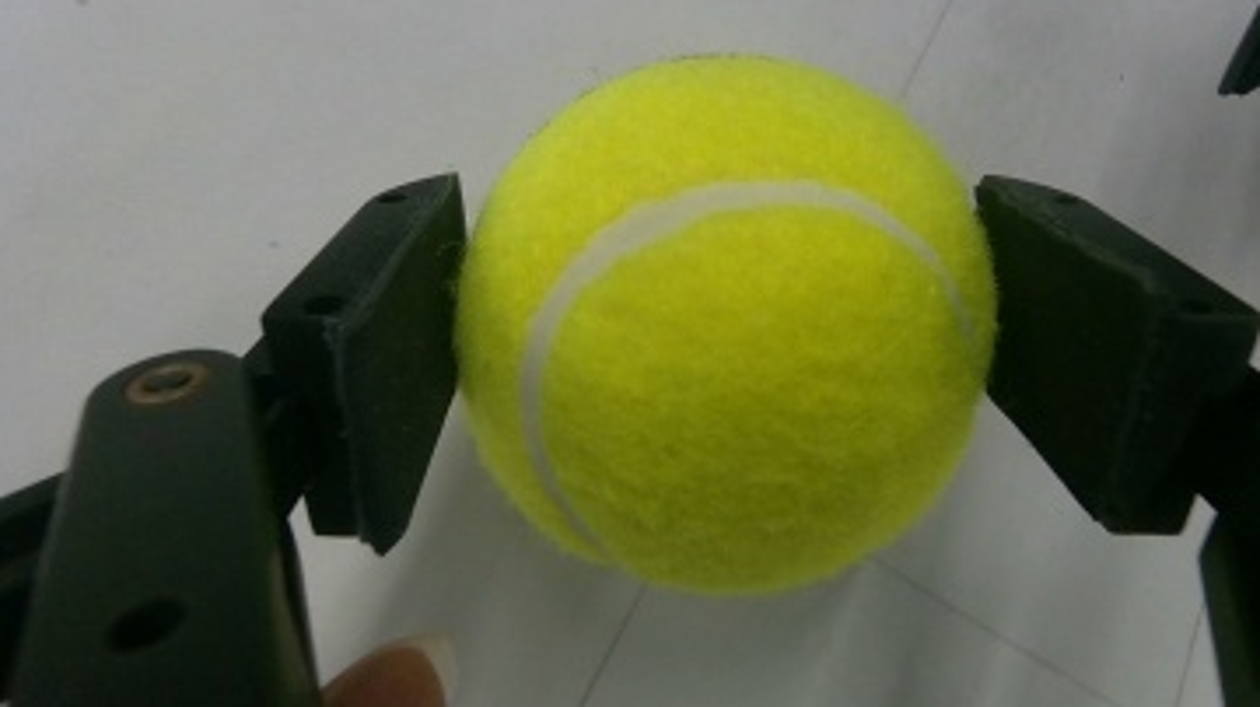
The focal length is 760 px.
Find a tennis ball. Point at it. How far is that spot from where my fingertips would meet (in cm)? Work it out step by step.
Where the fingertips would meet: pixel (702, 261), depth ≈ 10.8 cm
Tennis ball: pixel (726, 285), depth ≈ 7.7 cm
Forward = object depth - fingertip depth = 7.7 - 10.8 = -3.1 cm
Right of the fingertips ≈ 0.1 cm
Down from the fingertips ≈ 0.4 cm
Total distance = sqrt(forward^2 + right^2 + down^2) = sqrt((-3.1)^2 + 0.1^2 + 0.4^2) = 3.1 cm
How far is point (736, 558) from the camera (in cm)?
8.5
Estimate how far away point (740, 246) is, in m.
0.078
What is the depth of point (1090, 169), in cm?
16.4
